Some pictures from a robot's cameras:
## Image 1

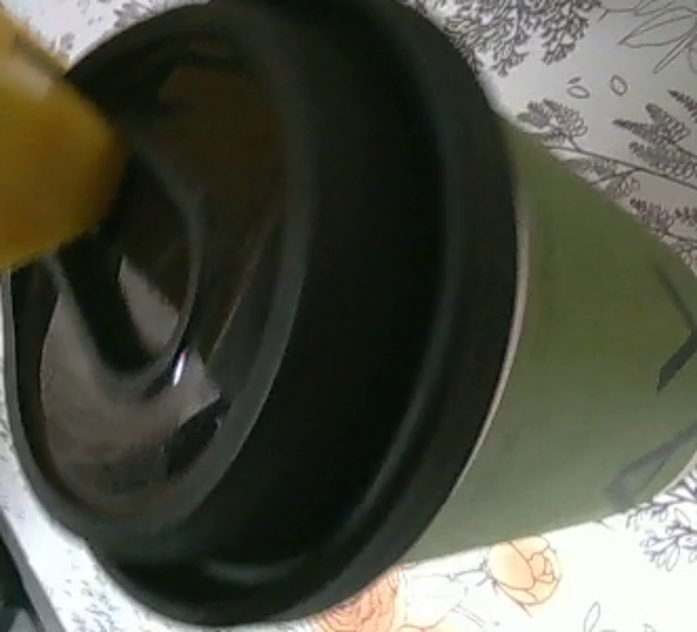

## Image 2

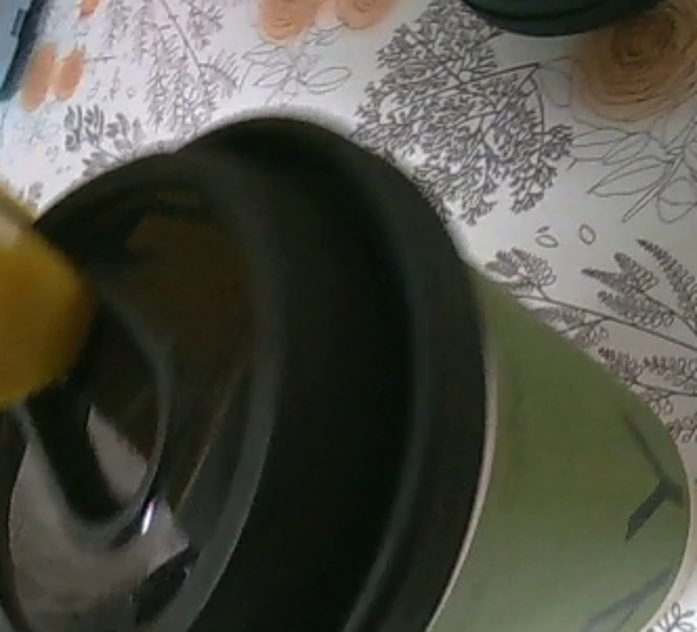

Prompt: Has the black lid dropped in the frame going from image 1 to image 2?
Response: Yes.

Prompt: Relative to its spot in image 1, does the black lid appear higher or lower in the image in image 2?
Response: Lower.

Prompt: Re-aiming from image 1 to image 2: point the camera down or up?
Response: Up.

